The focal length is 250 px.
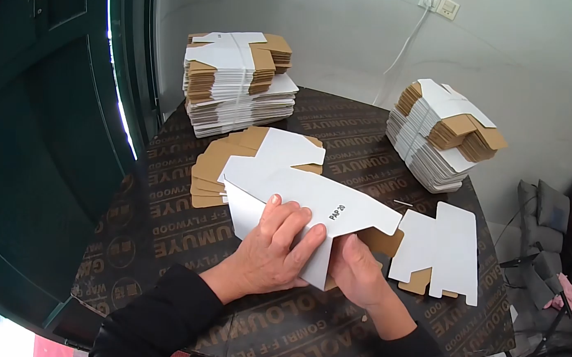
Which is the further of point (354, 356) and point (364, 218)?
point (354, 356)

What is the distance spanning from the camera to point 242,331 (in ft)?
1.057

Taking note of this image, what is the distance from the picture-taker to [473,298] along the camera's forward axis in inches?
13.59

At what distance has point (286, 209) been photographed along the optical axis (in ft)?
0.898

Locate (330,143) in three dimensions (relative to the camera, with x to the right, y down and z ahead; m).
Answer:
(0.112, -0.091, 0.636)

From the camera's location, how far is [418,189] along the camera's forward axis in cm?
57.6

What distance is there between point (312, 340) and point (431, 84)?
0.628 metres

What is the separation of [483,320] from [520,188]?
1359 mm

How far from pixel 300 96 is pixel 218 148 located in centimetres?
36.1

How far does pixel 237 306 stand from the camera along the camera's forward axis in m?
0.356

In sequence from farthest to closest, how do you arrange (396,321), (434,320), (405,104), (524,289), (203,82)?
(524,289) → (405,104) → (203,82) → (434,320) → (396,321)

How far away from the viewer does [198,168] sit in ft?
1.676

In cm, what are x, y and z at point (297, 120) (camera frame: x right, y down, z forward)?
(2.9, -16.0, 68.5)

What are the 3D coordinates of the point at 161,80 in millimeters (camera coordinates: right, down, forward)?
(-686, -526, 1170)

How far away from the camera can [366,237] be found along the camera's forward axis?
329 mm

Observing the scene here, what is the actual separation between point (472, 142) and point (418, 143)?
142 millimetres

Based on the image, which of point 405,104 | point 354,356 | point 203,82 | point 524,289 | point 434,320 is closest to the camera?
point 354,356

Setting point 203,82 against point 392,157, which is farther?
point 392,157

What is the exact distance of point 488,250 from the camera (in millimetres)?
464

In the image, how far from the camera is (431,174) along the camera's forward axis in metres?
0.536

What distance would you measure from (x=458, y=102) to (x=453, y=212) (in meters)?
0.283

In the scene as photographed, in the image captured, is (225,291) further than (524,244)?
No

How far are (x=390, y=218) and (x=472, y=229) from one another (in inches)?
14.17
